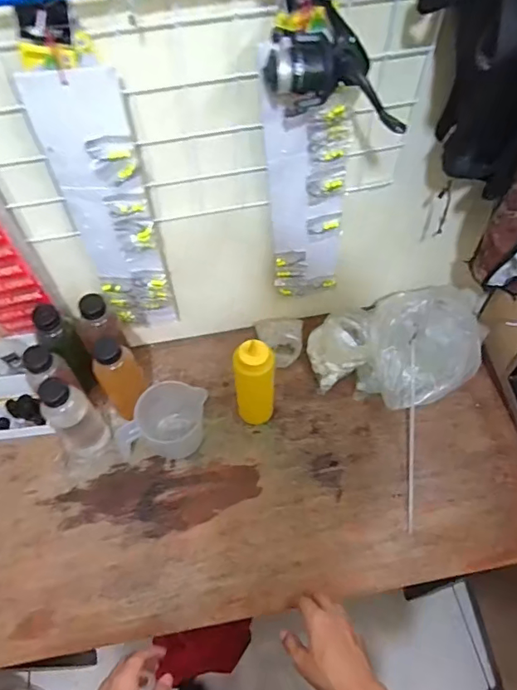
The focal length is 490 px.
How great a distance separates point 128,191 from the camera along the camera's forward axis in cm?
60.5

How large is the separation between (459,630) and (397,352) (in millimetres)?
897

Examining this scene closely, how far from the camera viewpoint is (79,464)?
78.5 centimetres

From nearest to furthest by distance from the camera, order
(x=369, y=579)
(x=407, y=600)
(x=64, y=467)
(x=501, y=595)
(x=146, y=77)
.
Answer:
(x=146, y=77) < (x=369, y=579) < (x=64, y=467) < (x=501, y=595) < (x=407, y=600)

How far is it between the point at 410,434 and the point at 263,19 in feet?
1.915

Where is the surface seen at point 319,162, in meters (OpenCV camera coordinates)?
(0.074, -0.222, 0.640)

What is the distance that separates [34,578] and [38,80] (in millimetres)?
644

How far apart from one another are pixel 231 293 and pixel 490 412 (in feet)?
1.584

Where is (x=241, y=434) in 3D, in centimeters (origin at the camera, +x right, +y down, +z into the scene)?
(-2.8, 15.3, 81.7)

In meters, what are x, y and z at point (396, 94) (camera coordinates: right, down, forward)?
(0.161, -0.292, 0.619)

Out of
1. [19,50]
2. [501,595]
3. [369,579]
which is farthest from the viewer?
[501,595]

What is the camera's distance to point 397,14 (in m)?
0.557

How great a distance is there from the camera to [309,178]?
66.1 cm

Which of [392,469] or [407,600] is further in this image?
[407,600]

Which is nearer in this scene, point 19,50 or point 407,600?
point 19,50

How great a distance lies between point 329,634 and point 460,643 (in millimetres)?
948

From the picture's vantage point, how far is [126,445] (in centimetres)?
75.2

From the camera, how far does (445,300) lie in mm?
861

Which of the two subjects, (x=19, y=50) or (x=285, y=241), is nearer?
(x=19, y=50)

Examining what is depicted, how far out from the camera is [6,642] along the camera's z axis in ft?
2.117

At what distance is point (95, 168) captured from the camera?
0.574m

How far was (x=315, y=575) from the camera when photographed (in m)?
0.712

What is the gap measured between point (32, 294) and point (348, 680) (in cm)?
65.0
